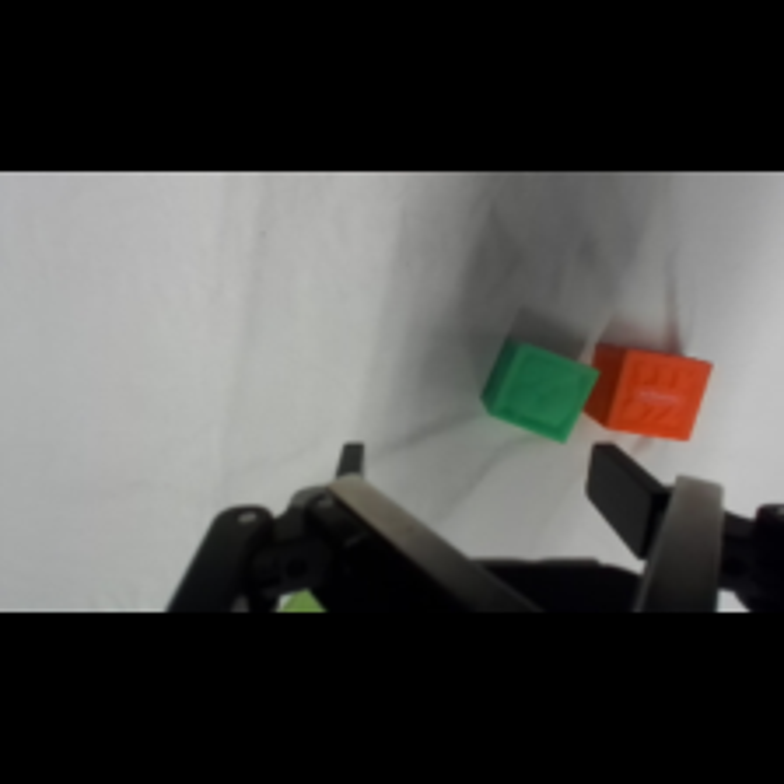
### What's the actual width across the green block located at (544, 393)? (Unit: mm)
about 66 millimetres

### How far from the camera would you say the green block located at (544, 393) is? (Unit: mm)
about 305 millimetres

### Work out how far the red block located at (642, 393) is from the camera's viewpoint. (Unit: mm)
about 288 millimetres

